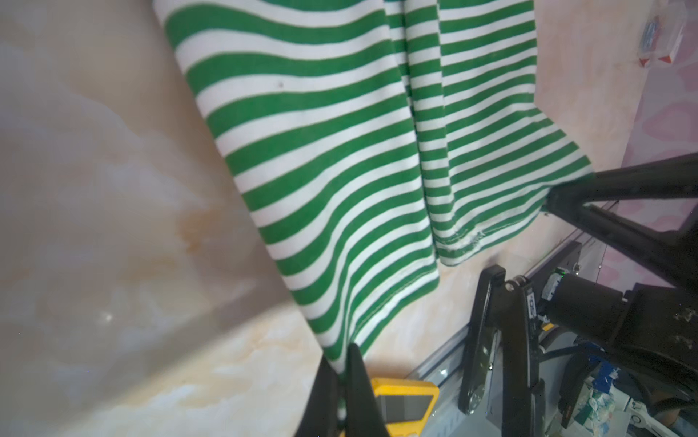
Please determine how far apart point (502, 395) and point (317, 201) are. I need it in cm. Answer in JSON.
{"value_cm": 26.5}

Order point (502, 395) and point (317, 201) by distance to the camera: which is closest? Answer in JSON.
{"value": "point (317, 201)"}

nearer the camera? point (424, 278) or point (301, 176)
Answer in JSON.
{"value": "point (301, 176)"}

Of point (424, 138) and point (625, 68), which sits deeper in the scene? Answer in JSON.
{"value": "point (625, 68)"}

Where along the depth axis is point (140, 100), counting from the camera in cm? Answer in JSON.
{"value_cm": 7.3}

